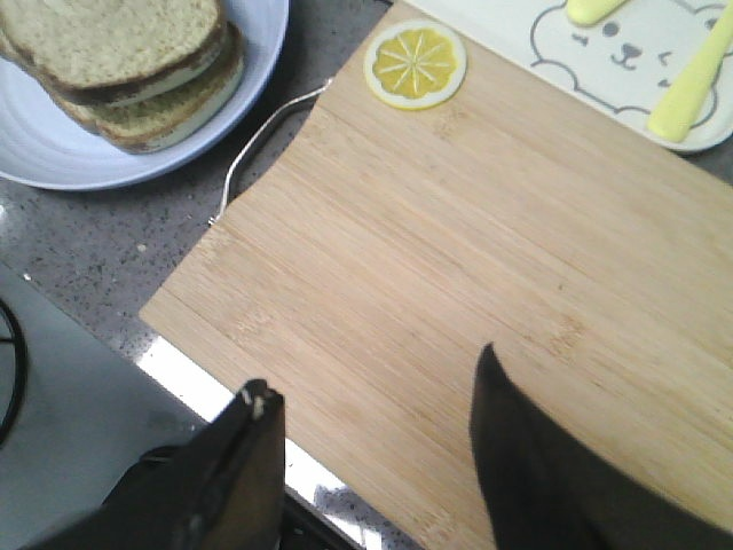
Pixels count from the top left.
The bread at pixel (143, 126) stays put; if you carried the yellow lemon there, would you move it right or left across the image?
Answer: left
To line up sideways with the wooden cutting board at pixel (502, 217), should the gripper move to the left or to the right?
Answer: right
